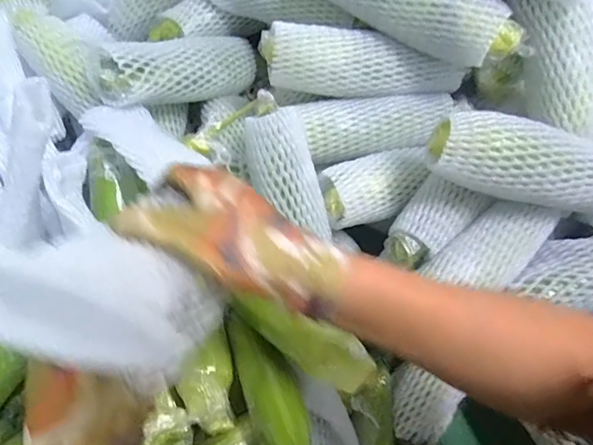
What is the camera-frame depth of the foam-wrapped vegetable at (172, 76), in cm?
53.3
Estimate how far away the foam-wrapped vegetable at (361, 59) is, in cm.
48.7
